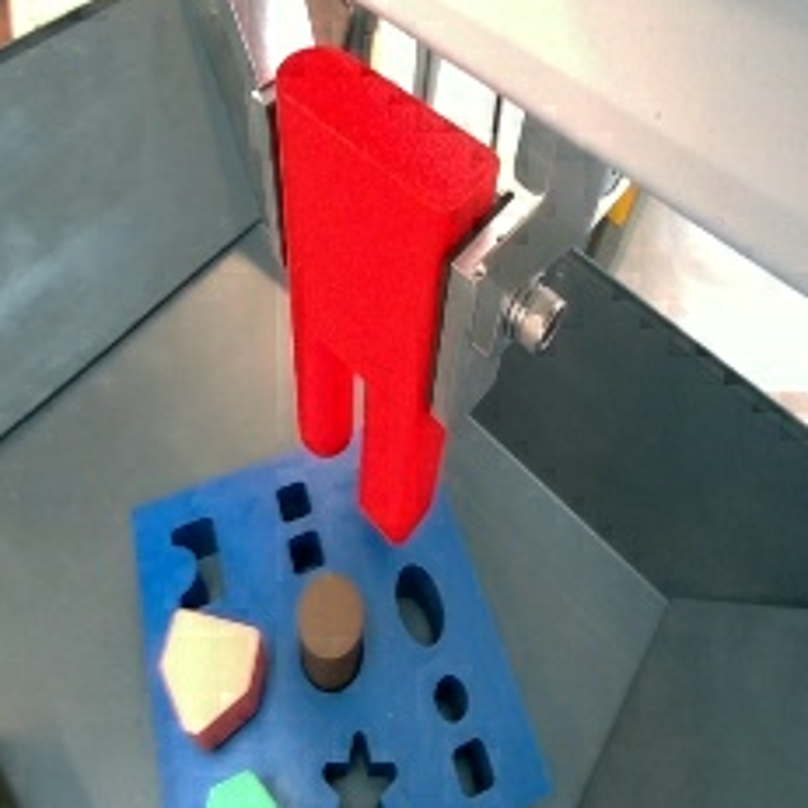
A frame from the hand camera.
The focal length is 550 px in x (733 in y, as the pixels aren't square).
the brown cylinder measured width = 3.7 cm
